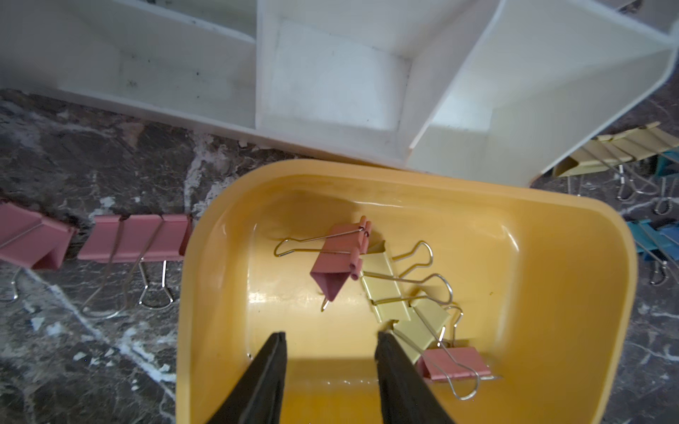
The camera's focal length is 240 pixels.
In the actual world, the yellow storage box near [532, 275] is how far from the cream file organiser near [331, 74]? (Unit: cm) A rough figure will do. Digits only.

20

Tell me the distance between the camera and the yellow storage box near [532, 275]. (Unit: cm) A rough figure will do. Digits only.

18

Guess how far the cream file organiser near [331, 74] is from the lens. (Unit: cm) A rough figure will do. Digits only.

13

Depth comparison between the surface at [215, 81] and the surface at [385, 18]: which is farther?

surface at [215, 81]

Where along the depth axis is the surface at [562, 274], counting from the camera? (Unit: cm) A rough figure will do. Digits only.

16

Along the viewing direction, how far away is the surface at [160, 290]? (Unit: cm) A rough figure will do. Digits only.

16

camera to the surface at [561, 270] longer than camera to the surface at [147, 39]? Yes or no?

yes

